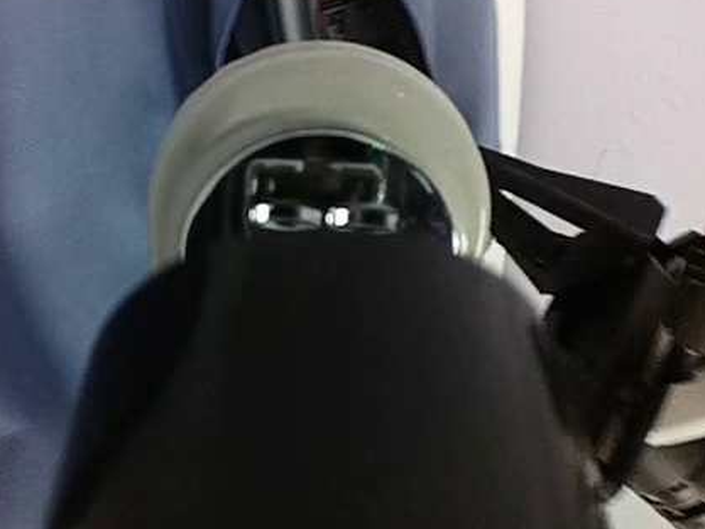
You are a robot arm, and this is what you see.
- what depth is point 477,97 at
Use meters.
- 0.225 meters
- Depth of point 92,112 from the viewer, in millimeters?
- 154 millimeters
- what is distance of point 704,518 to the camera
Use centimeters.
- 18.9 centimeters
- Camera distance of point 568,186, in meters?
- 0.190 meters
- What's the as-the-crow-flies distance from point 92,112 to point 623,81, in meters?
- 0.717 meters
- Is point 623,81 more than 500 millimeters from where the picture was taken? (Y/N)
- Y
